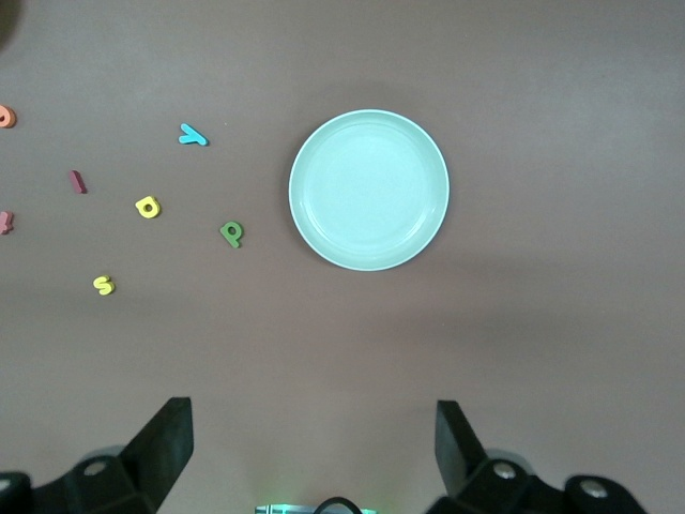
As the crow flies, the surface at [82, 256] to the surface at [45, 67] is 23cm.
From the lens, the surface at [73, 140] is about 51cm away.
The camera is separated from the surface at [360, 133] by 51cm.
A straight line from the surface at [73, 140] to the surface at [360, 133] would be 36cm long.
